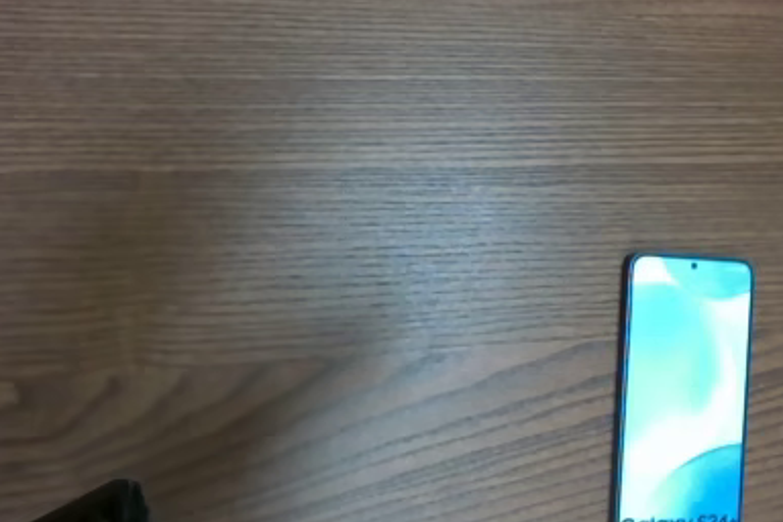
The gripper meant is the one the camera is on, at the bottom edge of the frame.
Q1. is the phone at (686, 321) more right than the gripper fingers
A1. Yes.

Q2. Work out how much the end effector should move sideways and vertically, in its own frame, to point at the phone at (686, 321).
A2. Right 11.4cm / down 10.2cm.

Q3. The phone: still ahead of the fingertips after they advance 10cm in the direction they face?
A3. Yes.

